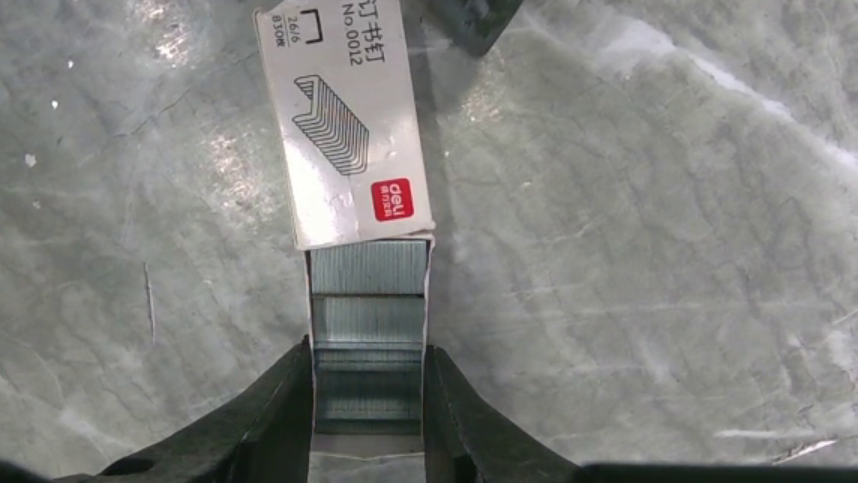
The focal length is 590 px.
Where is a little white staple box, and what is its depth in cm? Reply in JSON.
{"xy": [348, 113], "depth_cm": 12.5}
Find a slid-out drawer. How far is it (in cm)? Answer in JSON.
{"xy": [368, 446], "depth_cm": 15.3}
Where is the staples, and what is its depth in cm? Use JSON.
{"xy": [368, 330], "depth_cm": 14.1}
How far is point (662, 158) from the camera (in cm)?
14.0
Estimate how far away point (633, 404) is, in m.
0.151
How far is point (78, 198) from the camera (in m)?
0.149
